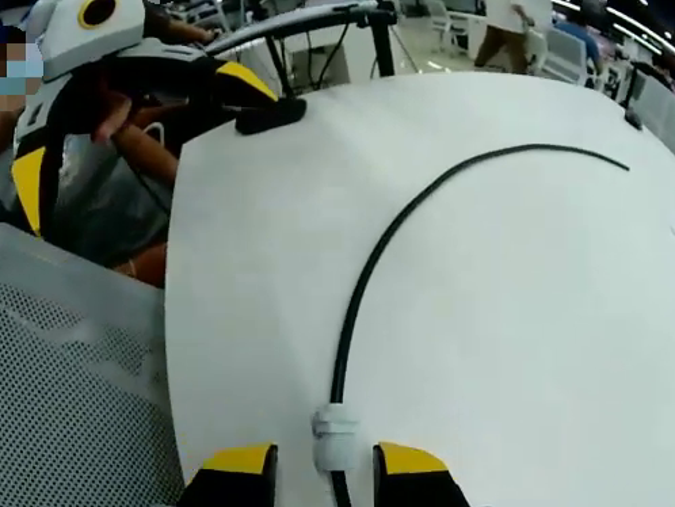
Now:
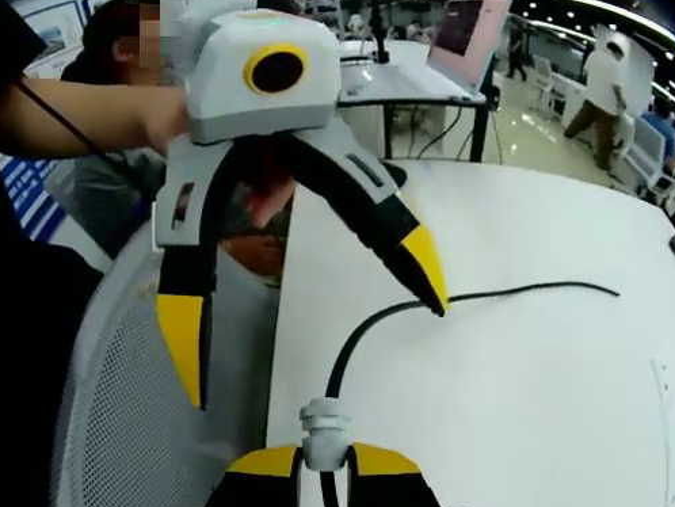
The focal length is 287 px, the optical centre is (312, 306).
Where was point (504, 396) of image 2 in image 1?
[546, 330]
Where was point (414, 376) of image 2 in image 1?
[389, 348]
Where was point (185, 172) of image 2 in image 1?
moved
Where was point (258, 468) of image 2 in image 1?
on the gripper
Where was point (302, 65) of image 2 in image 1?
moved
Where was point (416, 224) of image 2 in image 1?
moved
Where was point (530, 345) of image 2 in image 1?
[546, 243]
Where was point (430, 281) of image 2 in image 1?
moved
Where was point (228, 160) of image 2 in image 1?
moved
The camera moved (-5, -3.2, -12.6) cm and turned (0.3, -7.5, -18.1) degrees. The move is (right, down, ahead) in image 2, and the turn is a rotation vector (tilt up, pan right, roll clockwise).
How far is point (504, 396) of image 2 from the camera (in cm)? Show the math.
Same point in image 1: (546, 330)
Lens distortion: too large to triangulate
Depth by eye ≈ 24.2 cm
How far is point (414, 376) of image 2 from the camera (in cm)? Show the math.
Same point in image 1: (389, 348)
Lens distortion: small
With the camera's turn undone = (389, 348) rotated by (-0.3, 7.5, 18.1) degrees = (412, 380)
Parallax in y = 380 - 376 = 4 px, too small to triangulate
Depth by eye ≈ 27.4 cm
